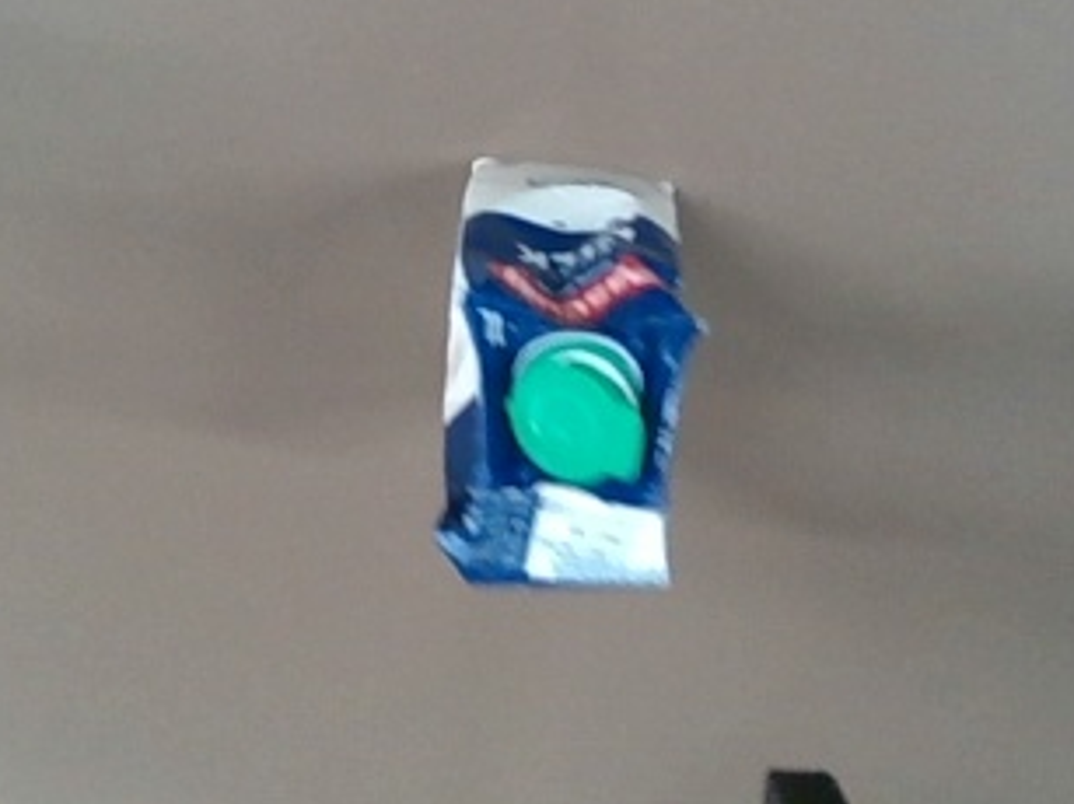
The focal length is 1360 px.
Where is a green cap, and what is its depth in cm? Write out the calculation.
Pixel: (578, 389)
Edges: (577, 333), (577, 484)
Apparent size = 484 - 333 = 151 px
Physical size ≈ 3.6 cm
Depth = focal length × physical size / apparent size = 1360 × 3.6 / 151 = 32.4 cm
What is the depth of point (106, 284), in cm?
54.4
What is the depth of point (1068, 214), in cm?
49.9
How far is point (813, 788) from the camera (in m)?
0.14
